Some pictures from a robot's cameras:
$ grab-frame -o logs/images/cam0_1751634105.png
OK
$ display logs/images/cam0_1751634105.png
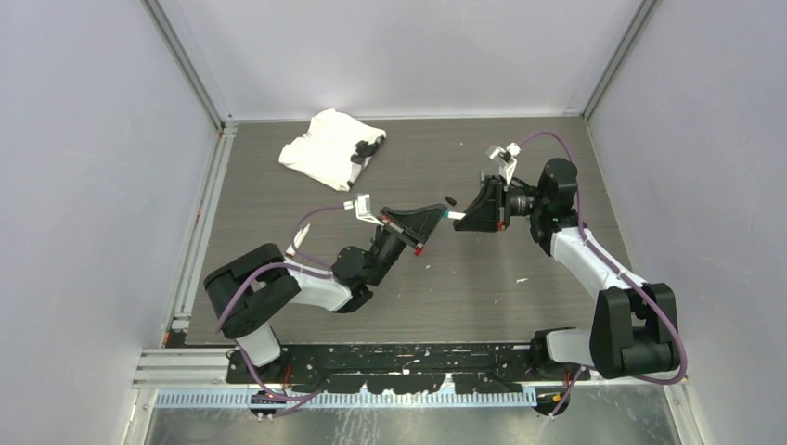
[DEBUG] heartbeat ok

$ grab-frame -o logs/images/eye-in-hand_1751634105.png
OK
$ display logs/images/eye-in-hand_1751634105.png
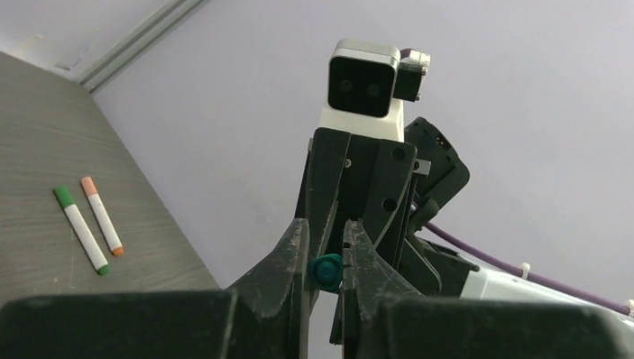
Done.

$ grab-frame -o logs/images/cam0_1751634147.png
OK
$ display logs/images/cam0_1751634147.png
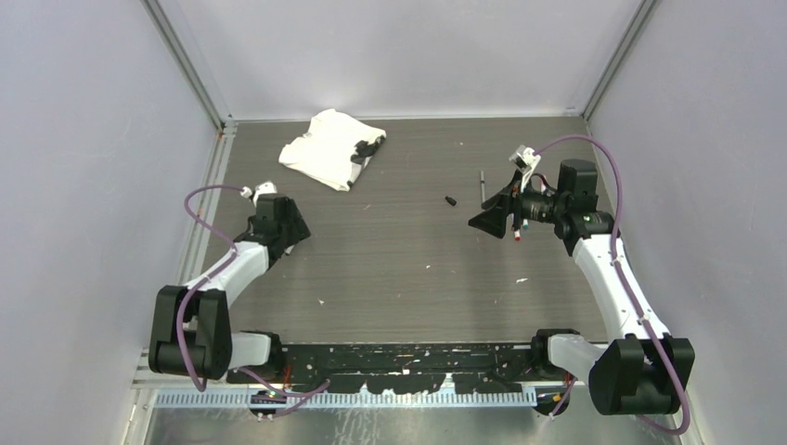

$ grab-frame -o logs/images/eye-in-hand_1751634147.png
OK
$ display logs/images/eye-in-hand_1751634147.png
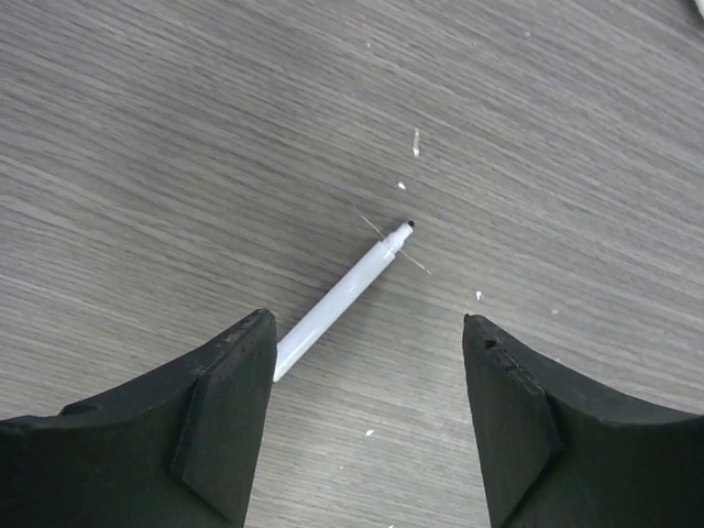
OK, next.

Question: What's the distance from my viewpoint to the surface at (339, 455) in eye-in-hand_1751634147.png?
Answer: 196 millimeters

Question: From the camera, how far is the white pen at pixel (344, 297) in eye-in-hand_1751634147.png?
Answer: 183 millimeters

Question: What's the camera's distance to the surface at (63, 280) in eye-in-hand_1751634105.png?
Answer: 383 millimeters

